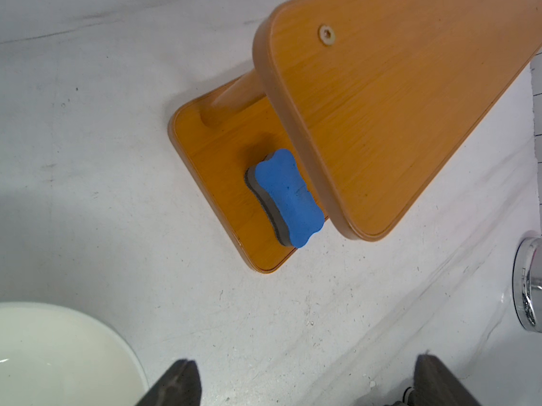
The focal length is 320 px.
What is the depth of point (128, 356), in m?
0.150
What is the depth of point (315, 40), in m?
0.124
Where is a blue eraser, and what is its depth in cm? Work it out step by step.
Location: (277, 182)
Opposite edges: (264, 159), (308, 238)
Span in the image = √((308 - 264)² + (238 - 159)²) = 90 px
Real span ≈ 6.8 cm
Distance = focal length × real span / span in the image = 320 × 6.8 / 90 = 24.2 cm
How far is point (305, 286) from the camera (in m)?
0.289
